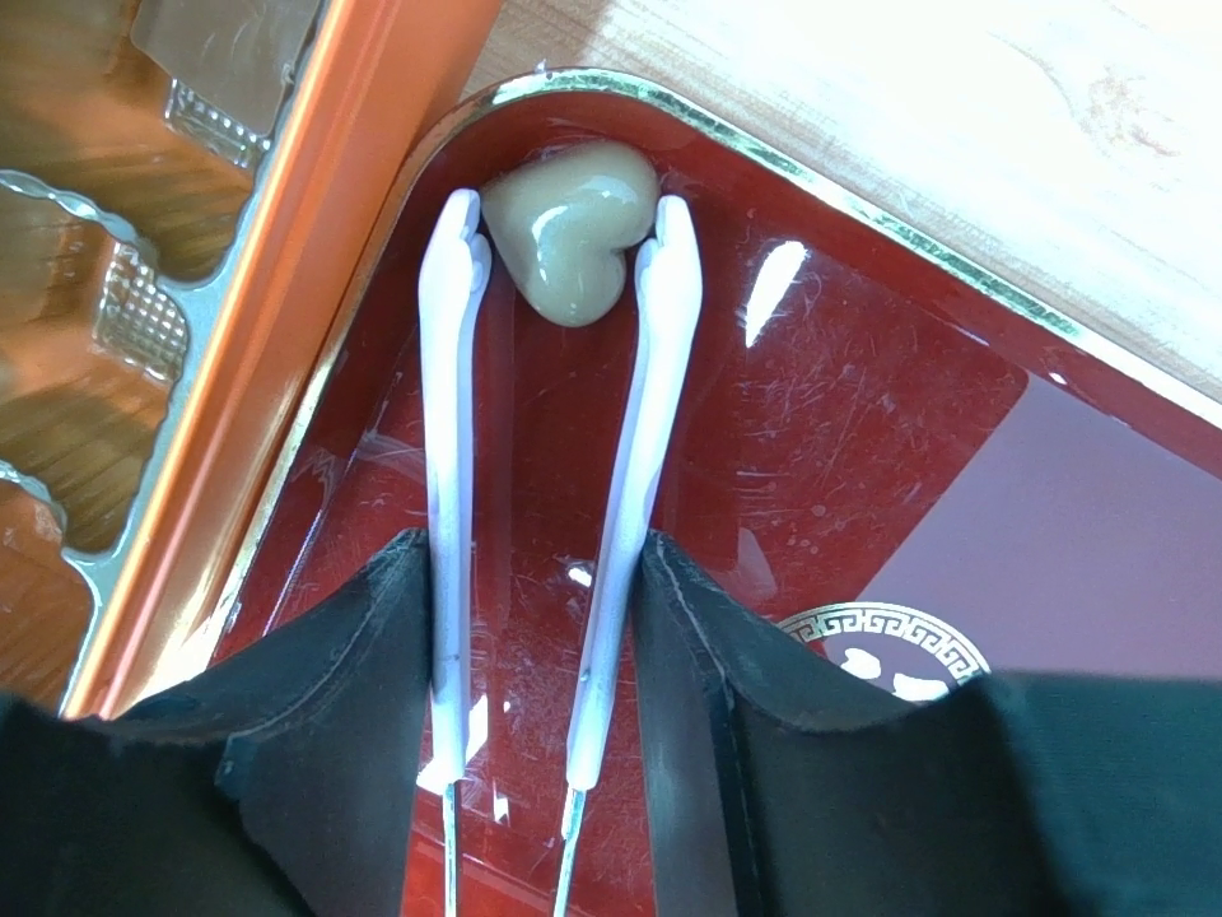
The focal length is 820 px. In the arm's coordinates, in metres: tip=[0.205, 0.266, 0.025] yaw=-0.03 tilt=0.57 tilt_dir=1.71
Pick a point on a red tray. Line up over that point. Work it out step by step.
Red tray: at (873, 440)
Spot straight below the gripper: (531, 531)
Error right in the picture ≈ 0.061 m
Error up in the picture ≈ 0.020 m
Picture right, in the arm's axes = (cos(yaw), sin(yaw)) = (cos(-0.03), sin(-0.03)) = (1.000, -0.030)
Picture up, in the arm's axes = (-sin(yaw), cos(yaw)) = (0.030, 1.000)
Move = error right · picture right + error up · picture up = 0.061 · (1.000, -0.030) + 0.020 · (0.030, 1.000) = (0.062, 0.018) m
New position = tip + move = (0.205, 0.266) + (0.062, 0.018) = (0.267, 0.284) m
Length of the move = √(0.062² + 0.018²) = 0.065 m
Already lined up (within 0.02 m)? 0.065 ≥ 0.02, so no
